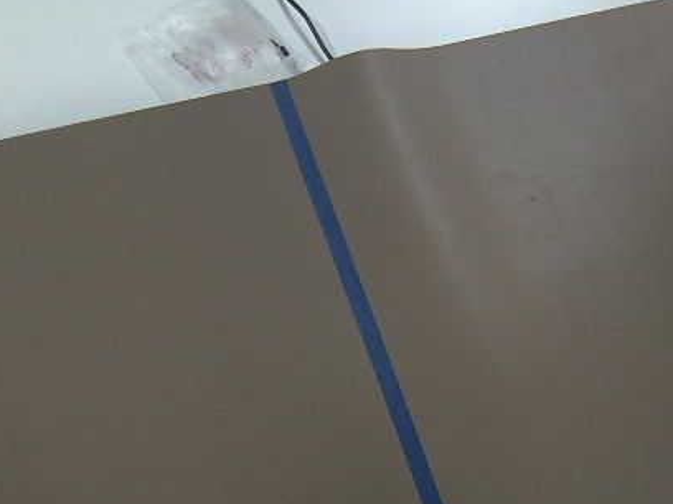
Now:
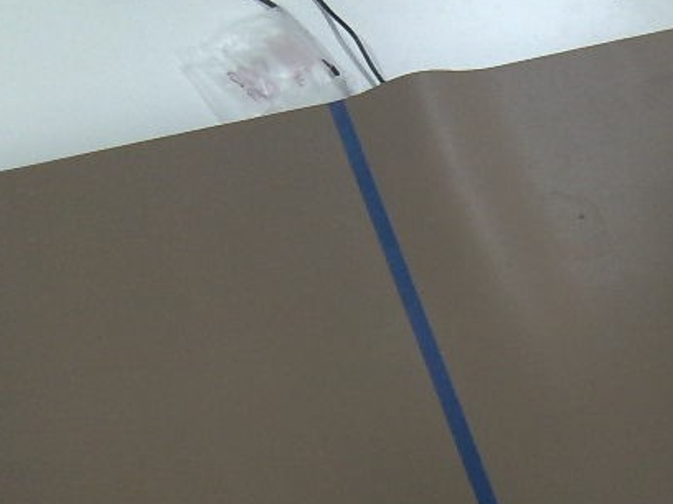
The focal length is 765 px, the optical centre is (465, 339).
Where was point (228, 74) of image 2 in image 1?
[172, 56]
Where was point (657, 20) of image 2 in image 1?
out of view
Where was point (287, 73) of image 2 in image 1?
[234, 54]
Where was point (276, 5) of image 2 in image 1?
out of view
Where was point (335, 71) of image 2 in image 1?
[285, 51]
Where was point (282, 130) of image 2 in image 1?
[221, 112]
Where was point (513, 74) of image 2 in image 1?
[462, 53]
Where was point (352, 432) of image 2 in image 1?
[290, 423]
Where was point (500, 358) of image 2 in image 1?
[446, 346]
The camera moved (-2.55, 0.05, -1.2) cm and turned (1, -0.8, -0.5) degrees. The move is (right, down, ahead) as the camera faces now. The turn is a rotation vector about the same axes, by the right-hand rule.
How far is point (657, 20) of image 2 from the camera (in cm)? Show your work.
Same point in image 1: out of view, so can't triangulate
Estimated depth: about 66.3 cm
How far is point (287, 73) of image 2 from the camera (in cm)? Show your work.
Same point in image 1: (234, 54)
Lens distortion: small
Corrected for the turn = (234, 54) rotated by (-1, 0.8, 0.5) degrees = (249, 68)
Shift in x = 249 - 287 = -38 px
Pixels from centre = 249 - 465 = -216 px
Depth = (focal length * move right - pixels from centre * move ahead) / shift = (765 * (-2.55) - (-216) * (-1.2)) / (-38) = (-1950.75 - 259.2) / (-38) = -2209.95 / (-38) = 58.2 cm
